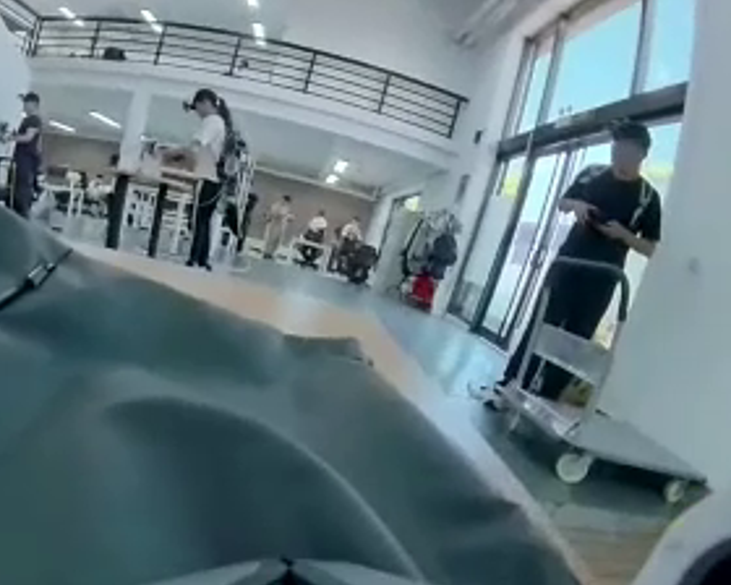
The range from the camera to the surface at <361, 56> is 608.4 cm.
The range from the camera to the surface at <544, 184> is 463.5 cm.
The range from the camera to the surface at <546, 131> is 453.7 cm.
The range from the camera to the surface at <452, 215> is 575.6 cm.
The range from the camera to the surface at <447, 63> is 635.3 cm.
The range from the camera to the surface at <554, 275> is 183.2 cm.
